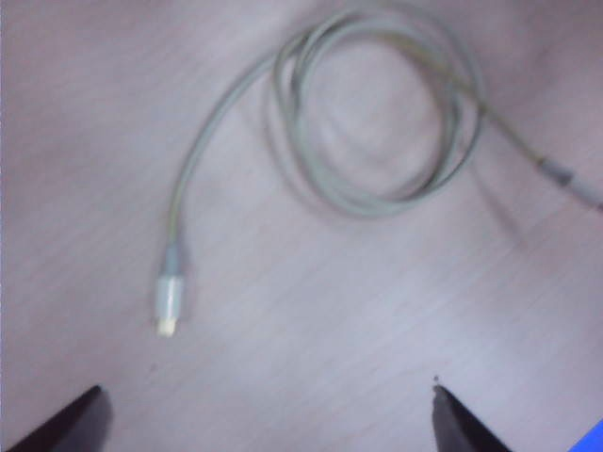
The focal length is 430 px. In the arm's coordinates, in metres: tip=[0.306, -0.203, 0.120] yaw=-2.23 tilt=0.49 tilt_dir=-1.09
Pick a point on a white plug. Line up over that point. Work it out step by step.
White plug: pixel (171, 301)
Going straight down, the gripper lands at: (240, 301)
Gap right in the picture ~ -0.028 m
Gap up in the picture ~ 0.001 m
Picture right, in the arm's axes = (cos(yaw), sin(yaw)) = (cos(-2.23), sin(-2.23)) = (-0.612, -0.790)
Picture up, in the arm's axes = (-sin(yaw), cos(yaw)) = (0.790, -0.612)
Move = gap right * picture right + gap up * picture up = -0.028 * (-0.612, -0.790) + 0.001 * (0.790, -0.612) = (0.018, 0.022) m
Goal = tip + move = (0.306, -0.203) + (0.018, 0.022) = (0.324, -0.181) m
Distance to move = sqrt(0.018**2 + 0.022**2) = 0.028 m
Lined up before the move (within 0.02 m)? 0.028 >= 0.02, so no
